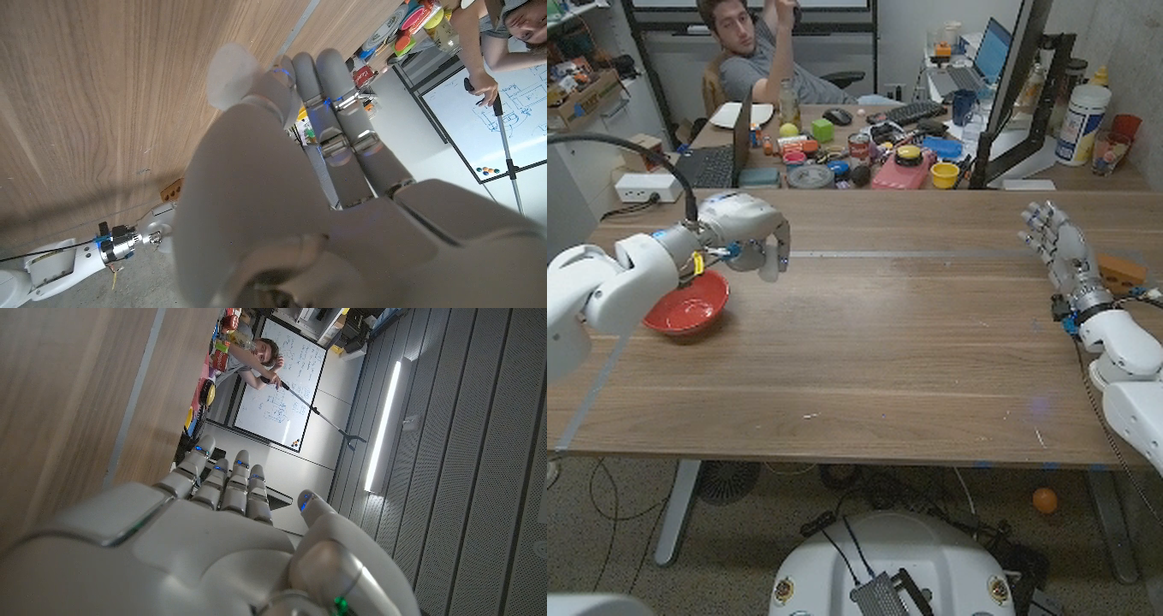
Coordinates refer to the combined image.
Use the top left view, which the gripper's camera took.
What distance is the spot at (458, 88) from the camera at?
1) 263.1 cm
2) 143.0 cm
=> 2
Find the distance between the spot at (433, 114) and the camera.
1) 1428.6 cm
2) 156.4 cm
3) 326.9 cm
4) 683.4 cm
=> 2
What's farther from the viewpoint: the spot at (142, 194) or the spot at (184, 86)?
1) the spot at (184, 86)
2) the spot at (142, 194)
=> 2
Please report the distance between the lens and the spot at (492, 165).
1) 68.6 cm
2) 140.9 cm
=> 2
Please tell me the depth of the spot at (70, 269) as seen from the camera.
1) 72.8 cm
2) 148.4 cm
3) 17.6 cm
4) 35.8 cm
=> 4
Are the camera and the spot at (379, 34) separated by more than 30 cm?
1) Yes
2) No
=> 1
